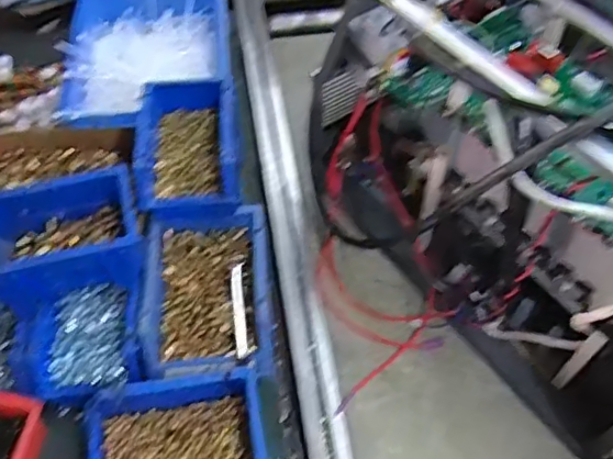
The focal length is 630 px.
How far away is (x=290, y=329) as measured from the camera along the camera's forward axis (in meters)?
0.717

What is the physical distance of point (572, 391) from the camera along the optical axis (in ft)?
2.087

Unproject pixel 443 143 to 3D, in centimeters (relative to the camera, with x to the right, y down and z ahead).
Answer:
(13.3, -8.4, 61.0)

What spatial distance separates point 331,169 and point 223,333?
24.1 cm

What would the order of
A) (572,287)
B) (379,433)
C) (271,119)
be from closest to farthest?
(572,287)
(379,433)
(271,119)

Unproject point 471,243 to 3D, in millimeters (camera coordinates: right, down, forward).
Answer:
(187, 16, 709)

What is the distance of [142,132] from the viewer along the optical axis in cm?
68.6

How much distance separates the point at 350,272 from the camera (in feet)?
2.469

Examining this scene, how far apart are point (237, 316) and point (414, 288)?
0.234 metres

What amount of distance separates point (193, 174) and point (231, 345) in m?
0.199

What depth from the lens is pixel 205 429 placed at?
0.585 m

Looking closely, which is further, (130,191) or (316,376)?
(316,376)

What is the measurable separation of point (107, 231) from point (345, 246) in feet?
0.949

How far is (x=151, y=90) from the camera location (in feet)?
2.327

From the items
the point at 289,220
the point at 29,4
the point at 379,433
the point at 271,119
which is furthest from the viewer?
the point at 29,4

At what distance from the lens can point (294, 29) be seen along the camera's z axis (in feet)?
3.431

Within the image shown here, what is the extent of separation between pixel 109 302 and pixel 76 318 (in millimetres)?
36

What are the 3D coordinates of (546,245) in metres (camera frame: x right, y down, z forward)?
(0.220, 0.015, 0.575)

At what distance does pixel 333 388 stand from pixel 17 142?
50.1 cm

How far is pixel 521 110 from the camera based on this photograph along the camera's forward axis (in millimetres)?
518

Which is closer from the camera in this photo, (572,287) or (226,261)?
(572,287)

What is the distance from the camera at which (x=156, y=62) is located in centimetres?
89.3

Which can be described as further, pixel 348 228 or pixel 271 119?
pixel 271 119
